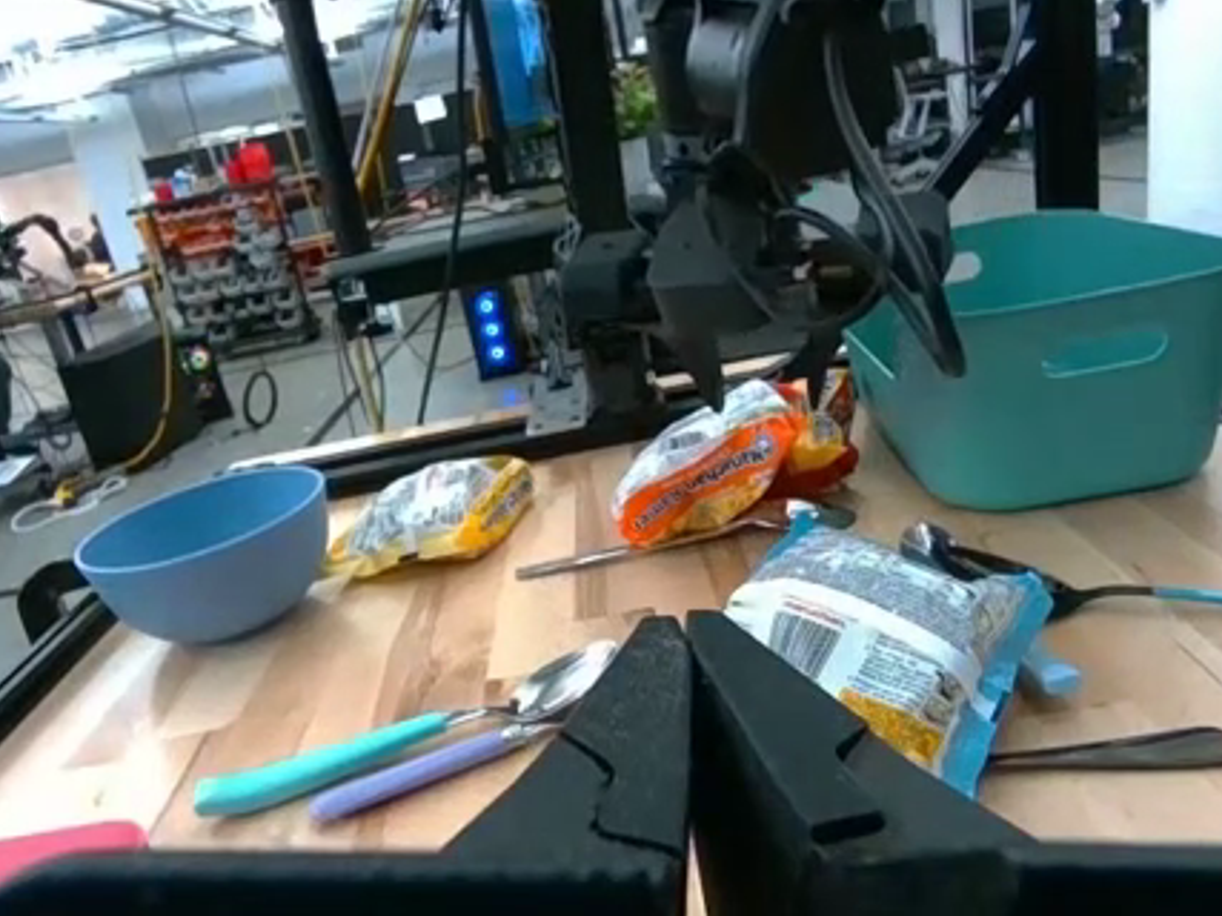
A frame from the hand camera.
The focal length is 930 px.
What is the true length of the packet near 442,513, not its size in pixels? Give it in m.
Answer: 0.124 m
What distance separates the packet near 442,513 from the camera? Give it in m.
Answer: 0.575 m
